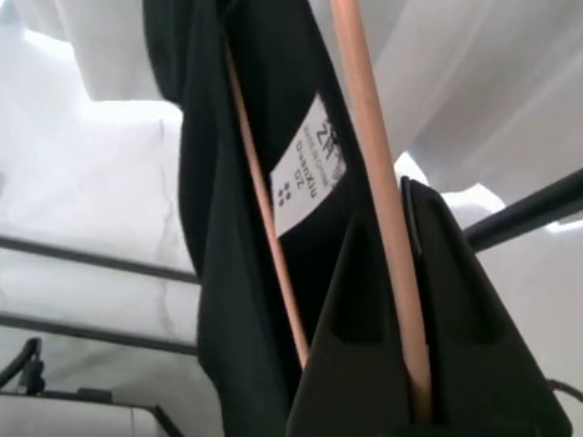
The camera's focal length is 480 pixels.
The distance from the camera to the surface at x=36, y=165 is 105.2 centimetres.
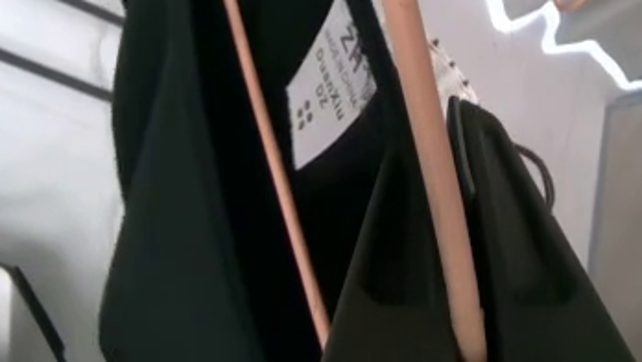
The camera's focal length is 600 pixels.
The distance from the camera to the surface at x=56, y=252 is 104.1 centimetres.
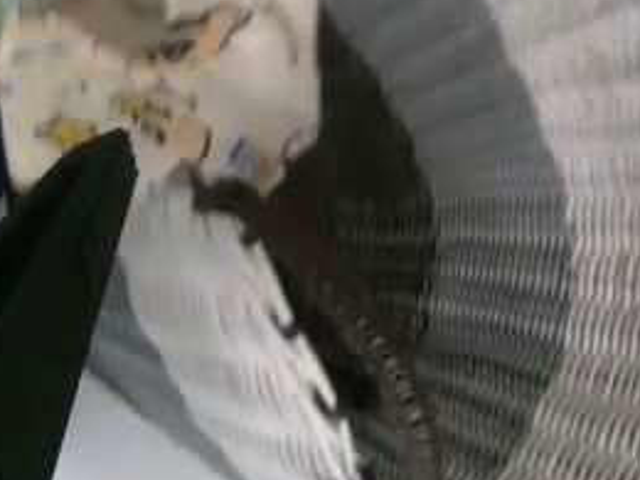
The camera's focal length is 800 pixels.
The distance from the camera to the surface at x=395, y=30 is 61.0 centimetres.
